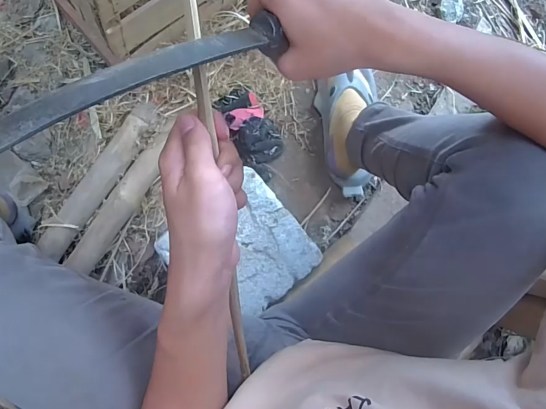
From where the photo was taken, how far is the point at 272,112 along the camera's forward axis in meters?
0.690

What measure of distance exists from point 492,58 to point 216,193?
0.212 m

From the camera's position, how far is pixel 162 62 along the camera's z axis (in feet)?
0.760

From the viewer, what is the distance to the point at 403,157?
1.366ft

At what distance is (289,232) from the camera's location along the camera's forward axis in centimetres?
59.5

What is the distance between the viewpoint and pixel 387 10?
23.6 centimetres

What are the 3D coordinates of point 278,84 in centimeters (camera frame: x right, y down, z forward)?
(1.3, -22.4, 69.1)

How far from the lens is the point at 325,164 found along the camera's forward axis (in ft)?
2.361

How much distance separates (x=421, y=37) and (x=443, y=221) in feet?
0.490

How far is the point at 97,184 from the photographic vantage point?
58.2 centimetres

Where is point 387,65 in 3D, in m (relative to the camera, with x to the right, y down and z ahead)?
(0.082, -0.097, 0.248)

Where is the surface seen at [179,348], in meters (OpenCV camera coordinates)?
(-0.069, 0.108, 0.267)

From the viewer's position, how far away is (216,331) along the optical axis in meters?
0.284

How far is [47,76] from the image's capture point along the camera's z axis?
61.2 cm

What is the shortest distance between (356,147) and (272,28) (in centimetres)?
35.7
